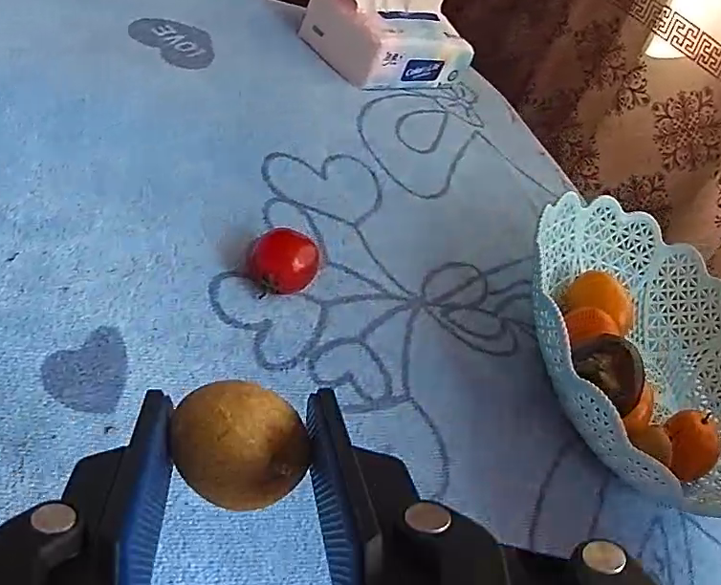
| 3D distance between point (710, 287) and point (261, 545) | 34 centimeters |
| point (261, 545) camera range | 18 centimeters |
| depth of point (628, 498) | 26 centimeters |
